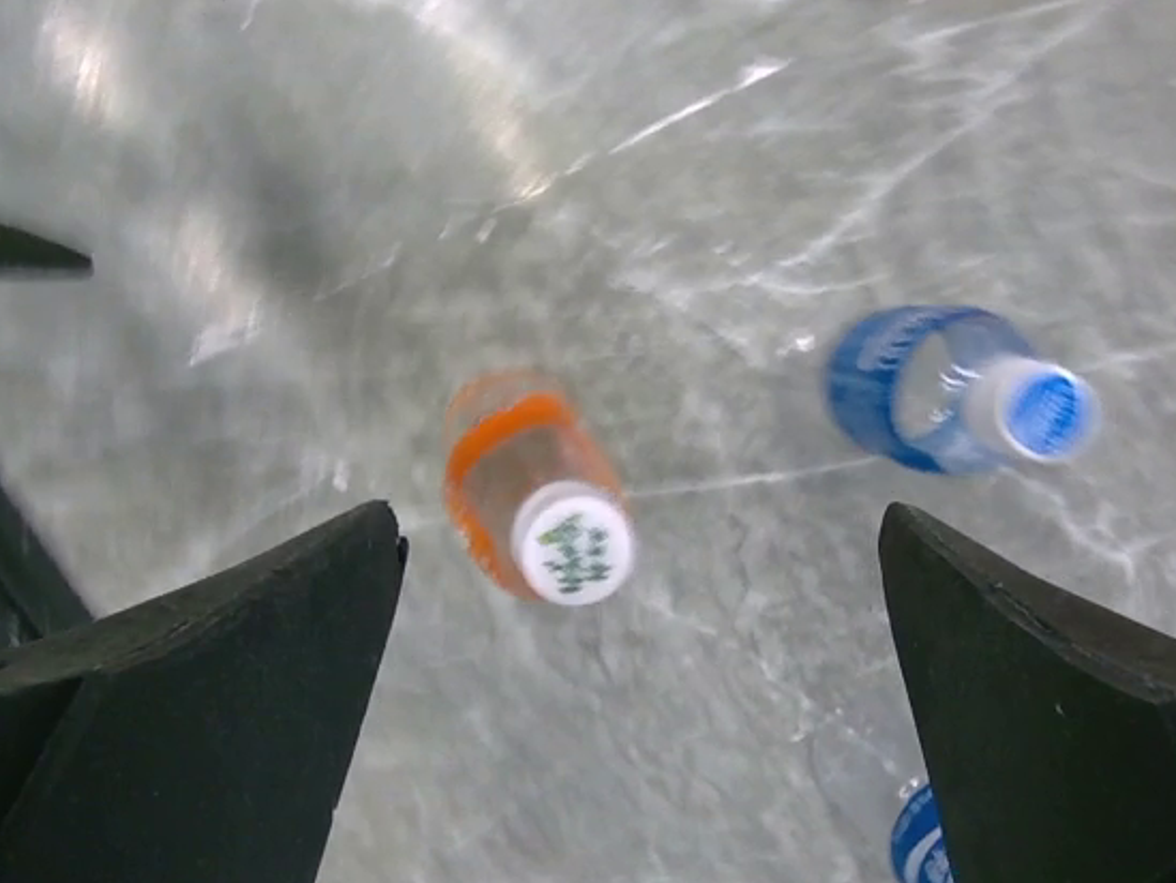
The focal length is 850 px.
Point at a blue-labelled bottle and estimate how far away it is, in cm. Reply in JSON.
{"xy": [943, 391], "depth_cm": 28.9}
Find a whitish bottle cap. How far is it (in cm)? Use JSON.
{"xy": [1033, 412], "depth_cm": 25.3}
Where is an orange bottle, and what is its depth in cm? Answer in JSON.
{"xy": [510, 433], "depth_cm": 26.3}
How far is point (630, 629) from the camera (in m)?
0.459
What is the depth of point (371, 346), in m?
0.415
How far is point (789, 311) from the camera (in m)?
0.452
